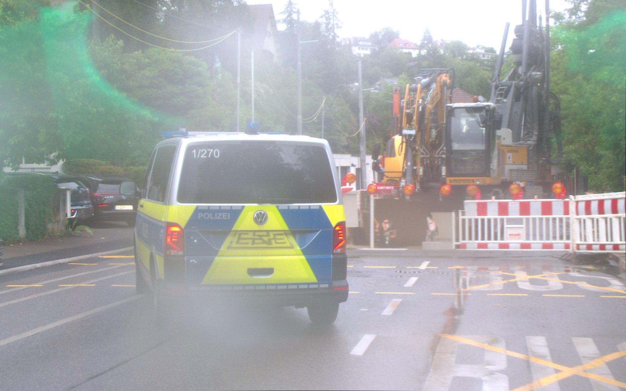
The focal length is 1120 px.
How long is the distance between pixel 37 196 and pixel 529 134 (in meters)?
29.5

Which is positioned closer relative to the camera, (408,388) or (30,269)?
(408,388)

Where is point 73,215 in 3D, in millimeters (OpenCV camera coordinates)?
(-5568, 567, 26176)

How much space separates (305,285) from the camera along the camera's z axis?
10.2m

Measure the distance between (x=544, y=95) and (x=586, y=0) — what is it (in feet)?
16.2

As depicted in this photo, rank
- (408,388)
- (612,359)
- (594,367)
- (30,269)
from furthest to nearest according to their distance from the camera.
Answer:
(30,269) > (612,359) > (594,367) > (408,388)

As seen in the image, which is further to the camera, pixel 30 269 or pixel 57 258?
pixel 57 258

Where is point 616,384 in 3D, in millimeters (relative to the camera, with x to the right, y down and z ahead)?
(2266, 1426, 8291)

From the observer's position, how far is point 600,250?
62.2 ft

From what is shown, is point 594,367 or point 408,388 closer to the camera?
point 408,388

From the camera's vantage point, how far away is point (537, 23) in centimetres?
4977

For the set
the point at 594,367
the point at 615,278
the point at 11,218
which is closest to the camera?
the point at 594,367

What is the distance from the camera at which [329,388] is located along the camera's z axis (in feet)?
26.9

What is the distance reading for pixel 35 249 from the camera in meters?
22.3

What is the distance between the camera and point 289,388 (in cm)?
818

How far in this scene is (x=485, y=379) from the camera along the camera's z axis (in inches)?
338

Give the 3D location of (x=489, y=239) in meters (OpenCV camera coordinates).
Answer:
(3.97, 1.06, 24.86)

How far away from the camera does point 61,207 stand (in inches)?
1005

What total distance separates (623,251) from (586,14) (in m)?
29.9

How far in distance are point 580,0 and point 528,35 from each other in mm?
3245

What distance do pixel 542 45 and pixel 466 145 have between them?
2632 cm

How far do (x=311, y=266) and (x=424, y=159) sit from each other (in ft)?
43.8

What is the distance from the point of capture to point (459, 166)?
25.2 m
